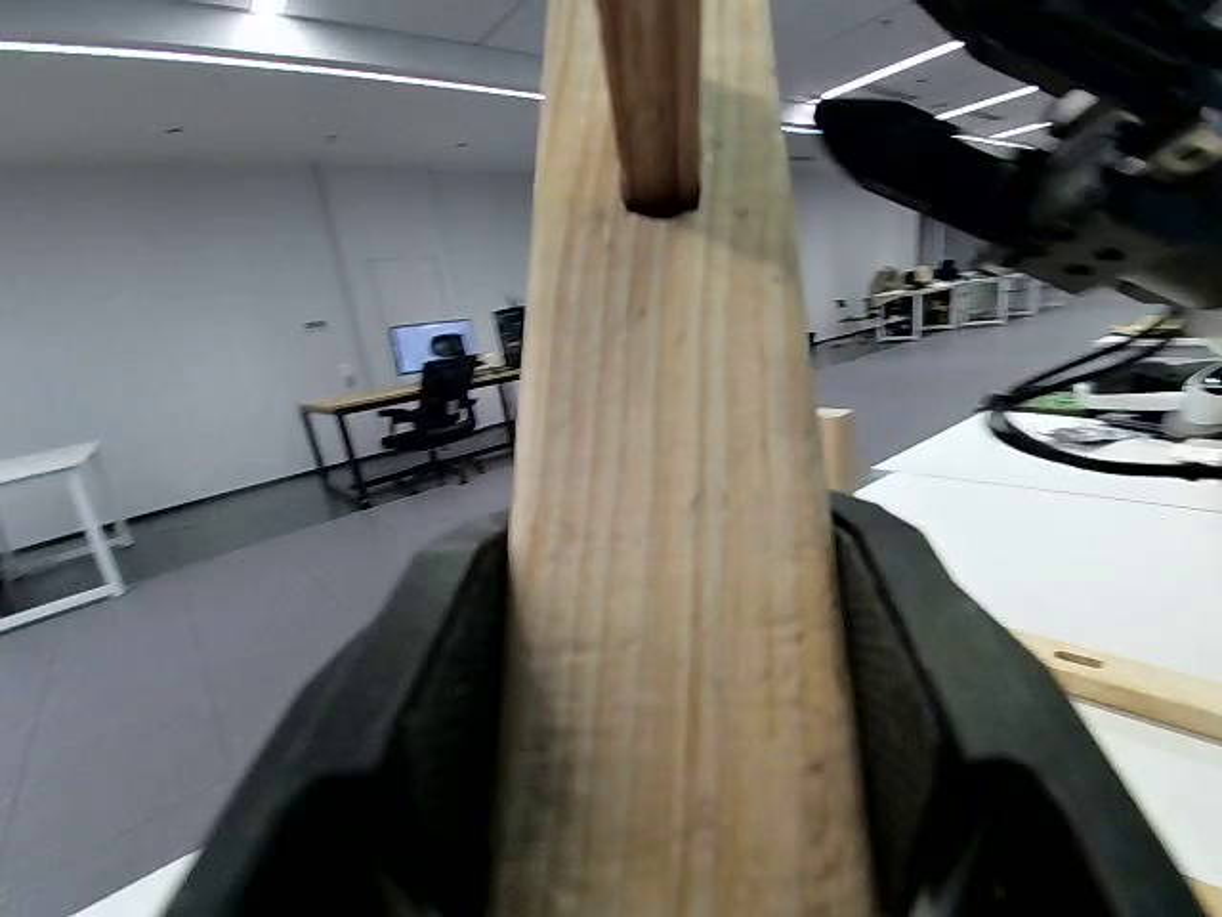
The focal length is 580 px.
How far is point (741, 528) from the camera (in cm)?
7.3
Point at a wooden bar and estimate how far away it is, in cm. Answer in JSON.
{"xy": [680, 768], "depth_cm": 6.6}
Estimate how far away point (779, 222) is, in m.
0.09
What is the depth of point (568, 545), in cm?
7.7
